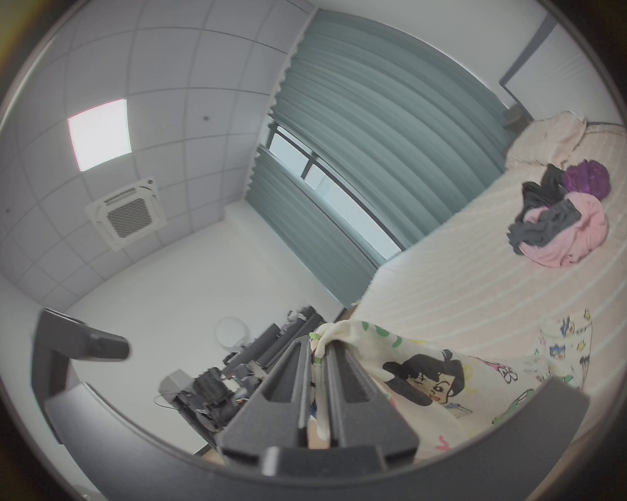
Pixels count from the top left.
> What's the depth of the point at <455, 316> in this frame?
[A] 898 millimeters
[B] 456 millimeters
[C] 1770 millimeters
B
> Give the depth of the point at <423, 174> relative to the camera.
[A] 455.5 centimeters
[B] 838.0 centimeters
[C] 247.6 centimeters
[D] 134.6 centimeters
D
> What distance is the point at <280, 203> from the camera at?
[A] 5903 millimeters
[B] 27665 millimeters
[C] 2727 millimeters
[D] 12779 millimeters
C
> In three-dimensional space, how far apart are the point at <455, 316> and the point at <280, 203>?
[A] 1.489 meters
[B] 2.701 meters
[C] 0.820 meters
B
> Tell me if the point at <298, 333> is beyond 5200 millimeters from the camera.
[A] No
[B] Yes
A
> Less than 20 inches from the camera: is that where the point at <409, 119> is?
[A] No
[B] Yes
A
